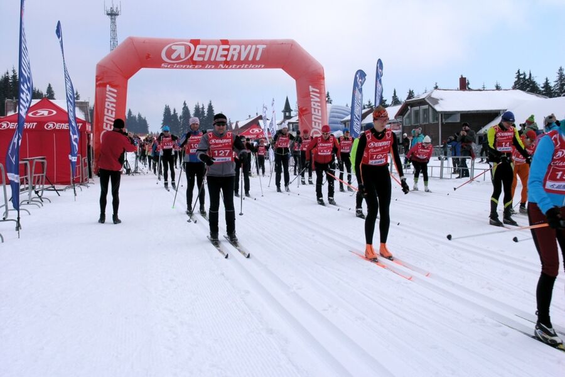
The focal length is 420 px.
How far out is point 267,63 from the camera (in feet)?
58.1

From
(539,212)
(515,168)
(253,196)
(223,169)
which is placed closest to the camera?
(539,212)

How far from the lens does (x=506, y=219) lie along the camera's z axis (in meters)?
7.24

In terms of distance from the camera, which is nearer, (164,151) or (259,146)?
(164,151)

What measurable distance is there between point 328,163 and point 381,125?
16.1 ft

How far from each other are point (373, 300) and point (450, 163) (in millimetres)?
21463

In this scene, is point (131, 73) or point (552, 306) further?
point (131, 73)

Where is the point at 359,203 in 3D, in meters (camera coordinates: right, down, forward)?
(1.55, 0.30, 8.52)

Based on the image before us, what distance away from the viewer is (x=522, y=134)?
35.3 ft

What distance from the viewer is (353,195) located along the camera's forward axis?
11.9 meters

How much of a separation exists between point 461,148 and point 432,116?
24242mm

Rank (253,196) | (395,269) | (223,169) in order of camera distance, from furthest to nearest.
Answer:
(253,196) > (223,169) > (395,269)

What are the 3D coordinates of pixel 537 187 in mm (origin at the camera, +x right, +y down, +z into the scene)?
(1801, -7, 2992)

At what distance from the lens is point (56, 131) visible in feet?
48.3

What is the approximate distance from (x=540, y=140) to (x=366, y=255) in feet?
8.46

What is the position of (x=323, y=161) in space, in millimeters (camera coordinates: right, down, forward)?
(990, -642, 10180)

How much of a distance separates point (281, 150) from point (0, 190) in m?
9.35

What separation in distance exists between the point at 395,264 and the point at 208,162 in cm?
285

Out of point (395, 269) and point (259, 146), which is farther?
point (259, 146)

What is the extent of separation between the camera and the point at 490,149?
7.39m

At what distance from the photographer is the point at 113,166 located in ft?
25.7

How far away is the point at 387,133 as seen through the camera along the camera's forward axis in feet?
18.2

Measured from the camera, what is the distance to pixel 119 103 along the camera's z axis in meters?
17.0
